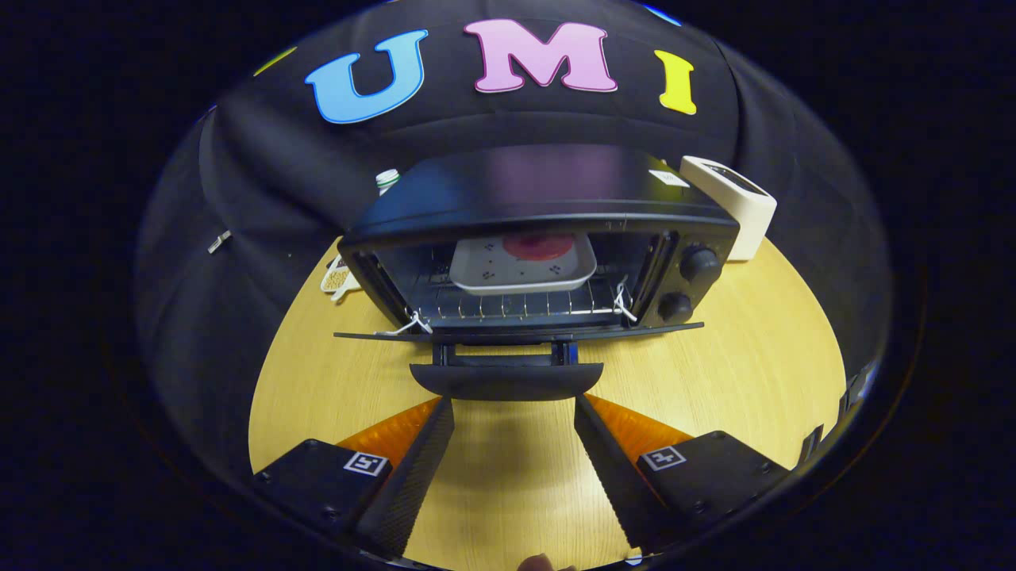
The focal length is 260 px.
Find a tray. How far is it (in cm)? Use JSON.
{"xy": [520, 266], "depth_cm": 27.2}
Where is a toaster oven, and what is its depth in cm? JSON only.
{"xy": [548, 230], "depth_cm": 14.7}
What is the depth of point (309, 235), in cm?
60.5
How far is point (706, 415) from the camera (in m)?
0.193
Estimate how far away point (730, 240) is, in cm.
14.6
